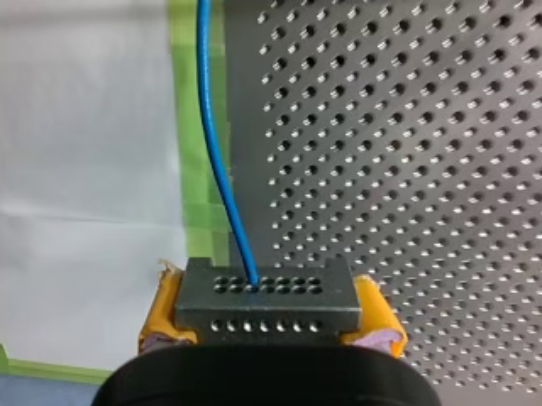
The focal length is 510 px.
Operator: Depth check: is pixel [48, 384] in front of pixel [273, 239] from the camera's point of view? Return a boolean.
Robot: False
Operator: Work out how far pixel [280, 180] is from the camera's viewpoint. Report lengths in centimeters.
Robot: 40.0 cm.
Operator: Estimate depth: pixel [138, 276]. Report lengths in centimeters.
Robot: 48.0 cm.
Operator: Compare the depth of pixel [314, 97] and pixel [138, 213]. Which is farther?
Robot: Pixel [138, 213].
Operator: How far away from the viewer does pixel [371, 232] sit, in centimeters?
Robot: 40.7 cm.
